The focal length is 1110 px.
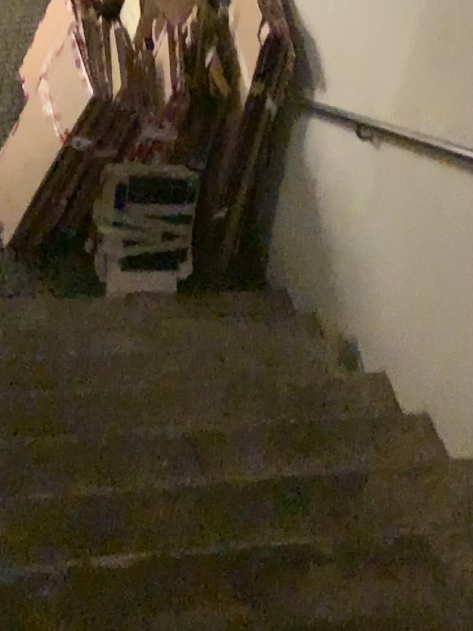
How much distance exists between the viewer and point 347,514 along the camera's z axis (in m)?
2.93

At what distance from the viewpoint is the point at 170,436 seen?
335 cm

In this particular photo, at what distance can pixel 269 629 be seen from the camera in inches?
92.1

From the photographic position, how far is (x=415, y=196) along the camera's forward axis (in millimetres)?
3400

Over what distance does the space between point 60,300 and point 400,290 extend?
163cm

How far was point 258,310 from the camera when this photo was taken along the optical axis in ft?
15.1

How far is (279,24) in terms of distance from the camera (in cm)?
431

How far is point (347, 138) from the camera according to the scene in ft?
12.7

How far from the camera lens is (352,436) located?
3.44 meters

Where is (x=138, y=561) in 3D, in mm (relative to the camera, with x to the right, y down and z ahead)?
(-228, 574, 2614)

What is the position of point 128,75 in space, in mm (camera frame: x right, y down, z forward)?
(-462, -1022, 4705)

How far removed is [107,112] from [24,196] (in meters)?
0.51

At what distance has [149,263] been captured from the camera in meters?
4.70

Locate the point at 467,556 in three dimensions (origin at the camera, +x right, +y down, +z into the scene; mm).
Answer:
(558, 581, 2698)
